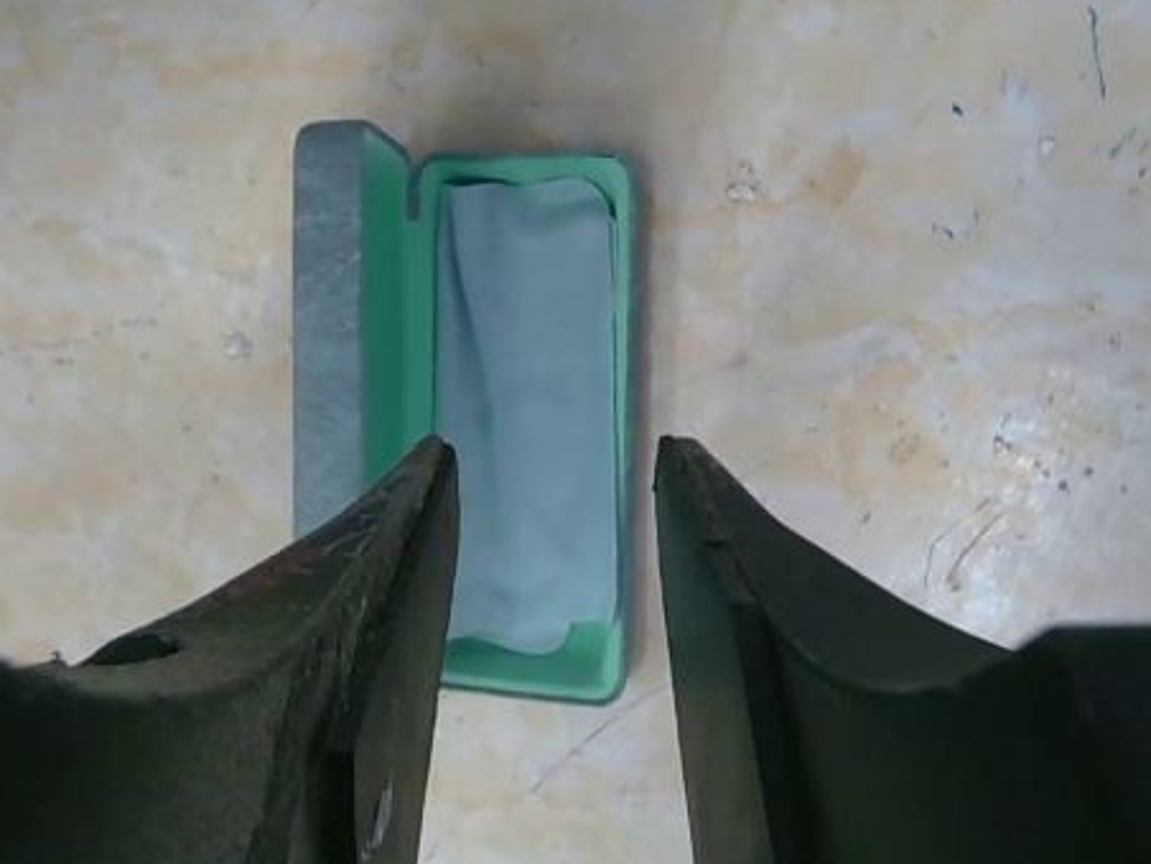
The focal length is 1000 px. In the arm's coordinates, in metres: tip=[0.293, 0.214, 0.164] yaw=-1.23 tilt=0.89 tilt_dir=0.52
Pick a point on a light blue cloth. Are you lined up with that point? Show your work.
Light blue cloth: pixel (525, 253)
Where the gripper would land if lowered vertically: (675, 389)
Offset right in the picture: about -0.044 m
Offset up in the picture: about 0.040 m
Picture right, in the arm's axes = (cos(yaw), sin(yaw)) = (cos(-1.23), sin(-1.23)) = (0.334, -0.942)
Picture up, in the arm's axes = (-sin(yaw), cos(yaw)) = (0.942, 0.334)
Move = offset right * picture right + offset up * picture up = -0.044 * (0.334, -0.942) + 0.040 * (0.942, 0.334) = (0.023, 0.055) m
Goal = tip + move = (0.293, 0.214) + (0.023, 0.055) = (0.316, 0.269) m
Distance to move = sqrt(0.023^2 + 0.055^2) = 0.060 m
Lined up (within 0.02 m)? 0.060 >= 0.02, so no
